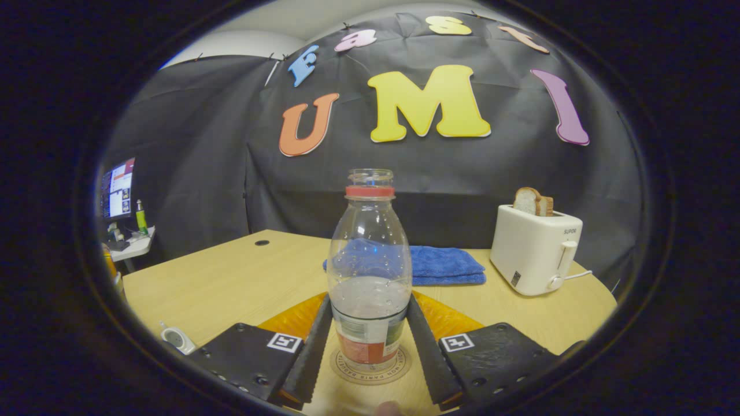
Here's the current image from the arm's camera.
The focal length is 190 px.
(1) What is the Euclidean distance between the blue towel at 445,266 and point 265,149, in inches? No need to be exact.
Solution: About 36 inches apart.
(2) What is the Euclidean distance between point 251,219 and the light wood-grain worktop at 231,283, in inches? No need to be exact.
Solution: About 28 inches apart.
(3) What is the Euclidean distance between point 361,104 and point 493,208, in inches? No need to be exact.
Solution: About 21 inches apart.
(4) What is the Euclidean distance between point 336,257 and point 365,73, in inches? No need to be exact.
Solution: About 29 inches apart.
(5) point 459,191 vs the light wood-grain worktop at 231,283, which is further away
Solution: Point 459,191 is further.
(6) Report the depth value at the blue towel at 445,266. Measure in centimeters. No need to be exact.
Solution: It's 33 centimeters away.
